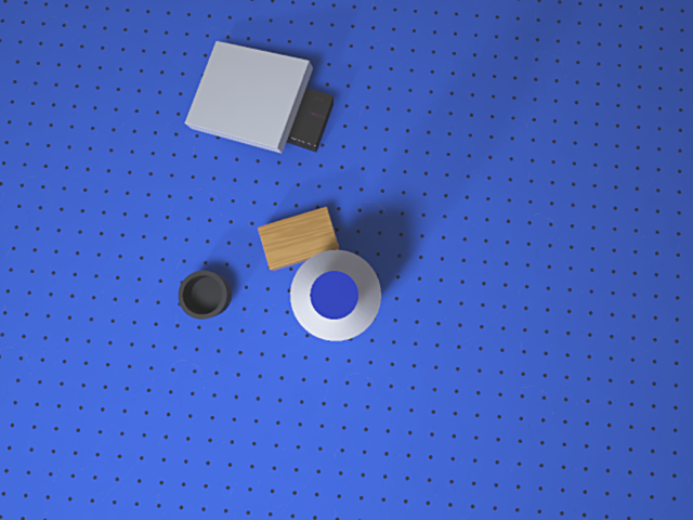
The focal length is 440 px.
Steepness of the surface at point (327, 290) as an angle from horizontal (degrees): 0 degrees
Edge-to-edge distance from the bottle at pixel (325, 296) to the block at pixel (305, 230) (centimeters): 0.6 cm
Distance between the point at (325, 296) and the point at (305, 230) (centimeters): 12.7 cm
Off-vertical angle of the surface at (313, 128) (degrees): 89 degrees
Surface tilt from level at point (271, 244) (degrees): 0 degrees
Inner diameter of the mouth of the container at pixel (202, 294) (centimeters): 3.4 cm
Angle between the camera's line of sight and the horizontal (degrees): 86 degrees
